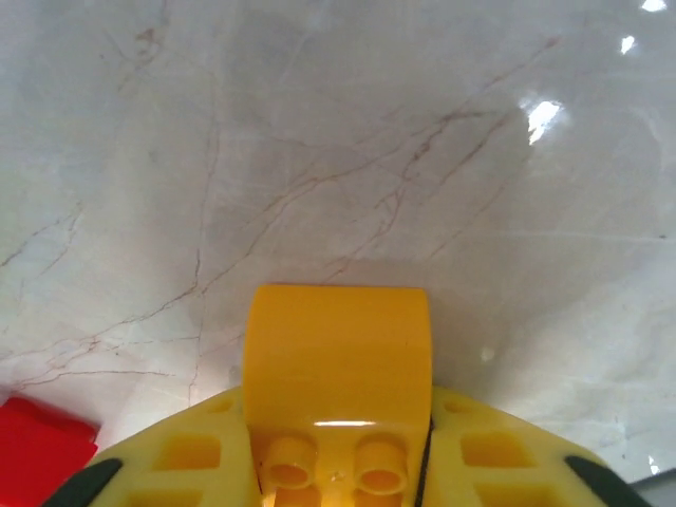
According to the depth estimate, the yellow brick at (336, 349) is 6.8 cm from the camera.
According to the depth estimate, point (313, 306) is 7.2 cm from the camera.
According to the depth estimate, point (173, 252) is 7.7 cm from the camera.
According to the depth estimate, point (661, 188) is 6.0 cm from the camera.
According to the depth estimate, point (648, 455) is 9.3 cm from the camera.
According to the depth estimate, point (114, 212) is 7.4 cm from the camera.
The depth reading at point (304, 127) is 6.1 cm.
